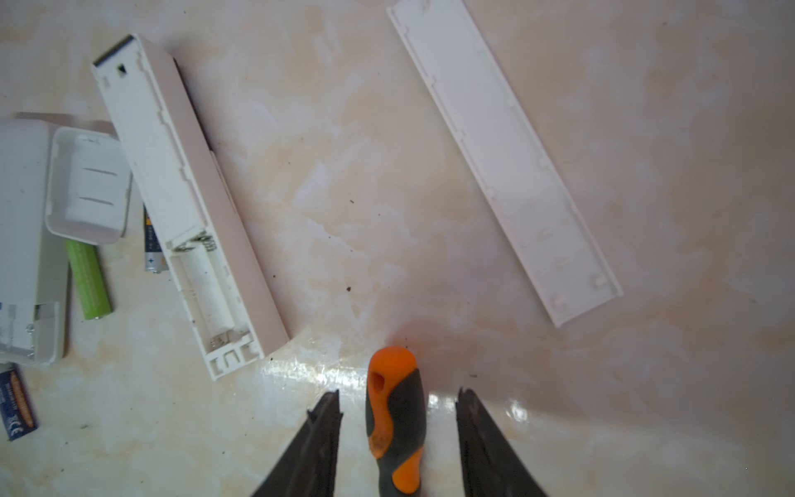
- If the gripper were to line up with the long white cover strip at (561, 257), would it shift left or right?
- Right
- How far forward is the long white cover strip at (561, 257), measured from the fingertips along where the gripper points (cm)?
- Approximately 4.0 cm
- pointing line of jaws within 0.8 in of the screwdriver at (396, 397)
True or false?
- True
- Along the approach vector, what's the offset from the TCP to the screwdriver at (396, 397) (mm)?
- Approximately 11 mm
